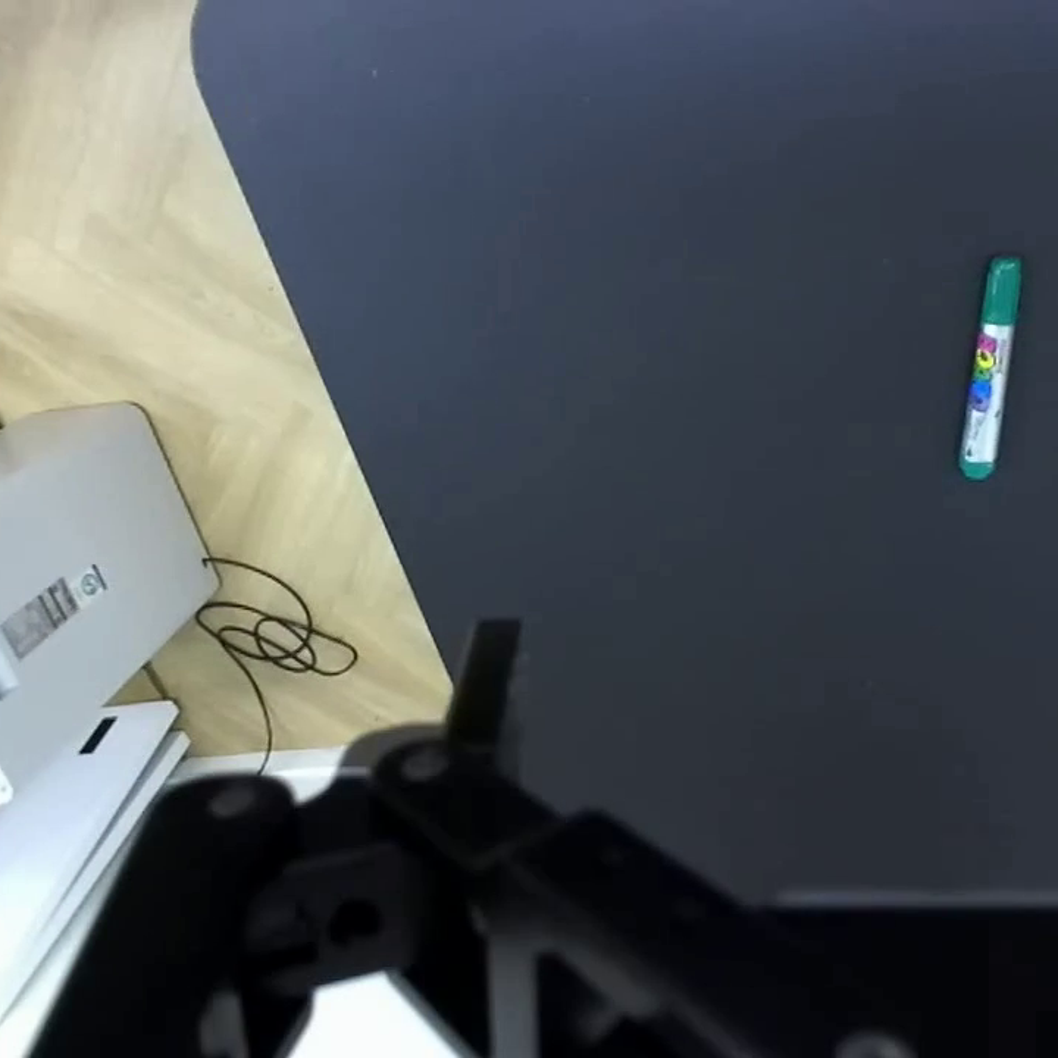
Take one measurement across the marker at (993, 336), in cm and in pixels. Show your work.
True size ≈ 12.0 cm
Edge pixels: (974, 479), (1005, 255)
Size in the image = √((1005 − 974)² + (479 − 255)²) = 226 px
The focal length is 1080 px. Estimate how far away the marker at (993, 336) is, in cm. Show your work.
Distance from the camera = focal length × true size / size in the image = 1080 × 12.0 / 226 = 57.3 cm
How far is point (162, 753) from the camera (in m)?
1.89
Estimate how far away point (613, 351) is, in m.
0.61
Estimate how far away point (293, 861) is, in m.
0.11
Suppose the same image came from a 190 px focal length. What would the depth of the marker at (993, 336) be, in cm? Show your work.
Distance from the camera = focal length × true size / size in the image = 190 × 12.0 / 226 = 10.1 cm
